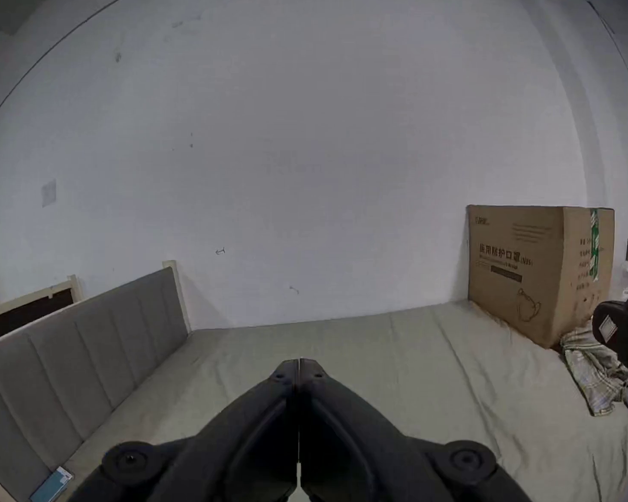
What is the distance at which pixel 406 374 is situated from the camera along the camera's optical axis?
653 millimetres

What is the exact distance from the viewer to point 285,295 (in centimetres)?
113.9

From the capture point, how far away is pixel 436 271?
1.134m

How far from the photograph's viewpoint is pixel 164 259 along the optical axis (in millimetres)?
1103

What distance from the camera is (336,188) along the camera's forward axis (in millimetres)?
1070

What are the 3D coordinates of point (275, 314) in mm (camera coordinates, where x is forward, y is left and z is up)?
(1151, 188, -309)

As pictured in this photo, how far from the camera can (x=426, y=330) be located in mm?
901

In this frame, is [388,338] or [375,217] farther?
[375,217]

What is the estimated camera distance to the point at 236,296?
3.727 ft

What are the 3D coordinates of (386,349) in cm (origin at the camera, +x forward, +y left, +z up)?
(81.5, -26.7, -35.2)

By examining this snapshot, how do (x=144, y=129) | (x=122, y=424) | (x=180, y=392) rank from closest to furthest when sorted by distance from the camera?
1. (x=122, y=424)
2. (x=180, y=392)
3. (x=144, y=129)

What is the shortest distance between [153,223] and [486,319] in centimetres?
166.5

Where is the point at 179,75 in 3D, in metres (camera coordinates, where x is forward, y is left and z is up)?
(0.960, 0.704, 0.966)

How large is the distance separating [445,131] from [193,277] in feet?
4.776

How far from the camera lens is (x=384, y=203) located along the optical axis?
108.0 cm

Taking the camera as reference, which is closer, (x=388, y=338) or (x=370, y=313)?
(x=388, y=338)

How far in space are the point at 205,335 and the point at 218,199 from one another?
663mm

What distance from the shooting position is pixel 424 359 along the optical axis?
0.712 meters

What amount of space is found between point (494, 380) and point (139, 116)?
6.308ft

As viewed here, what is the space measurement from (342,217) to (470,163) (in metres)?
0.743

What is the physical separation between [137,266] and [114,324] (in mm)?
609

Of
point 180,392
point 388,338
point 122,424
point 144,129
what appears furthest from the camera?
point 144,129

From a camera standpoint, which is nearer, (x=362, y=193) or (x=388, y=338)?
(x=388, y=338)
